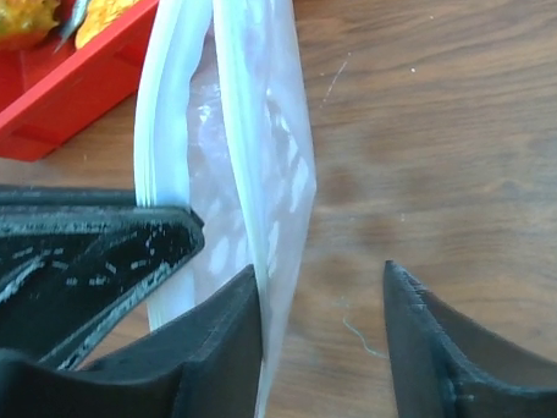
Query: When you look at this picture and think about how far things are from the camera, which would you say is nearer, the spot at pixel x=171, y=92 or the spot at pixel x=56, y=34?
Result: the spot at pixel x=171, y=92
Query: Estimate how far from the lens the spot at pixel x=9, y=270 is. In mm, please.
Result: 110 millimetres
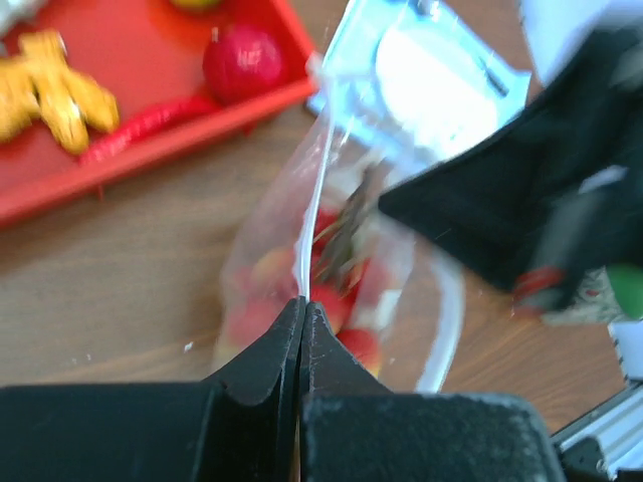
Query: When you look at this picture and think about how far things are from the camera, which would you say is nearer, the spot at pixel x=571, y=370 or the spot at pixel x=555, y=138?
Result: the spot at pixel x=555, y=138
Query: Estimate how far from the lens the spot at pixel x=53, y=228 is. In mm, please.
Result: 306 millimetres
